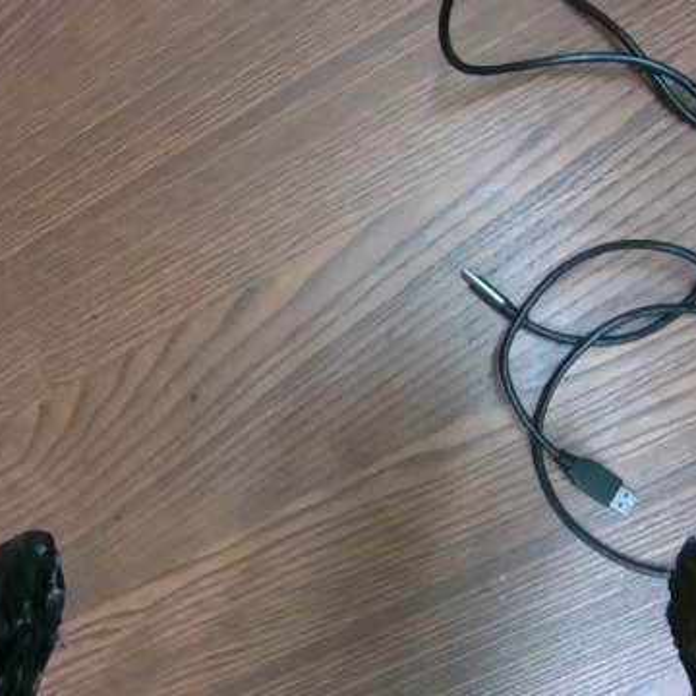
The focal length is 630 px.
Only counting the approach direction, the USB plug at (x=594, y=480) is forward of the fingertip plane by 18.8 centimetres.
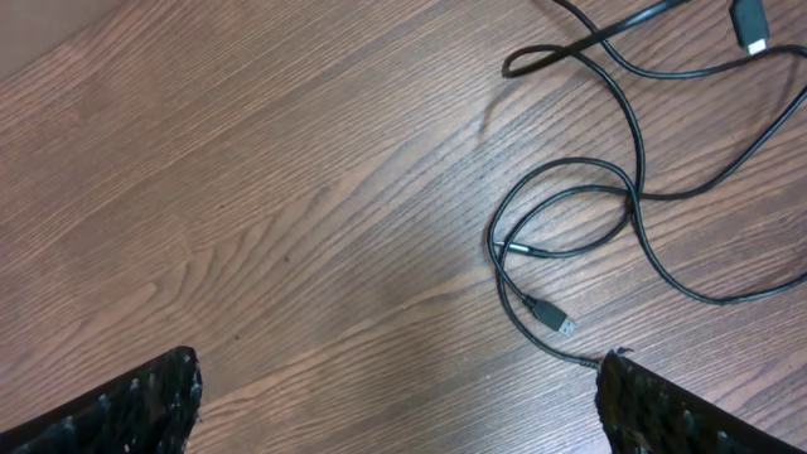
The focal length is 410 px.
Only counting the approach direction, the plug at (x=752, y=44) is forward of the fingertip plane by 27.3 centimetres.
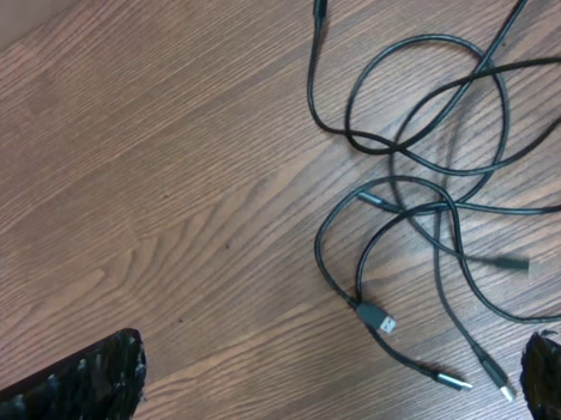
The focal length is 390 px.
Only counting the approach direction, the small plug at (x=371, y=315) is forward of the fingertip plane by 19.2 centimetres.
